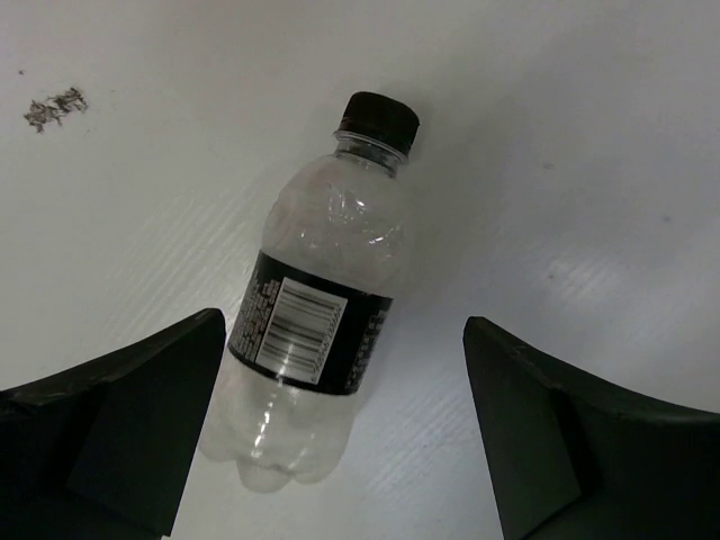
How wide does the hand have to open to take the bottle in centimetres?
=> 5.2 centimeters
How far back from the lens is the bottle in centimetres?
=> 15.6 centimeters
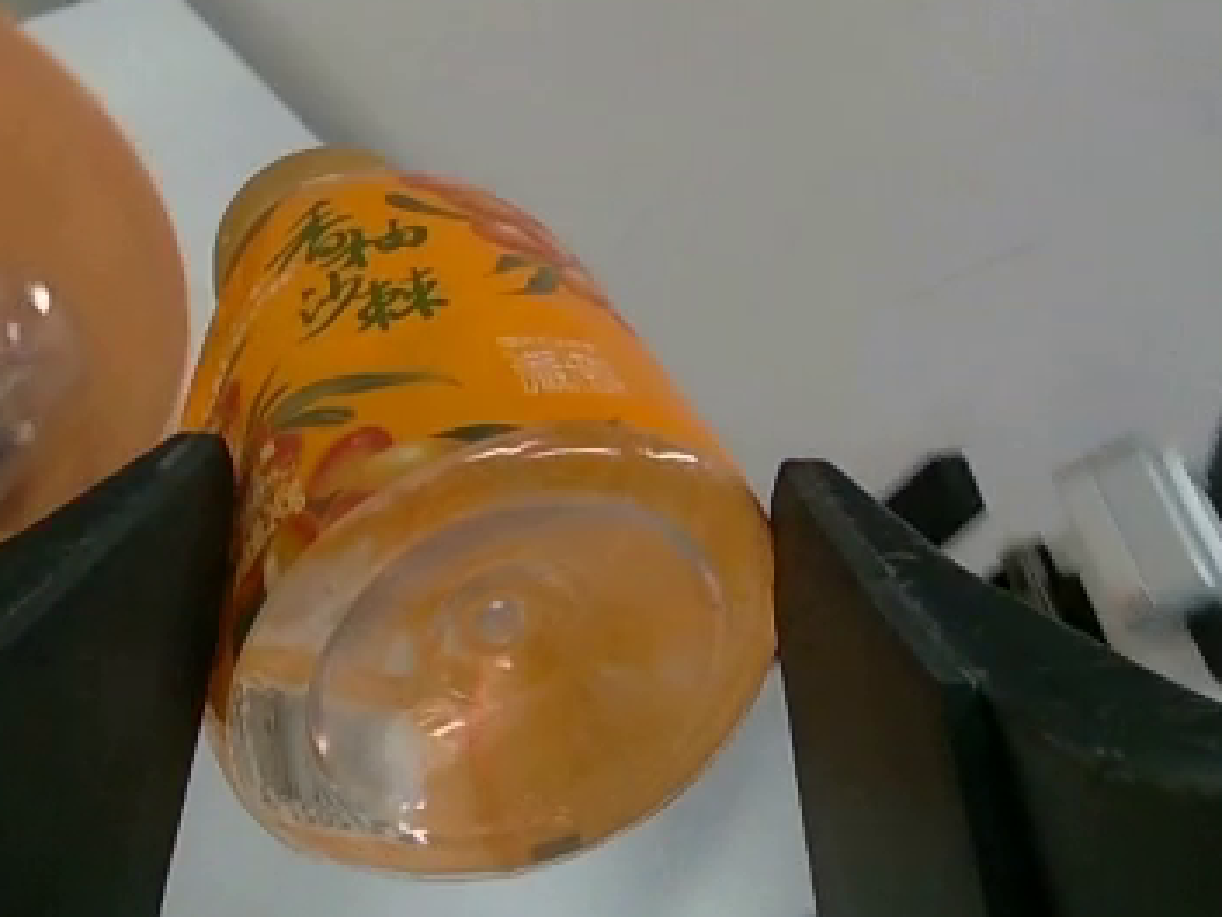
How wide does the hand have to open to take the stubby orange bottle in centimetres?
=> 5.0 centimeters
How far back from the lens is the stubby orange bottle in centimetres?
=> 13.7 centimeters
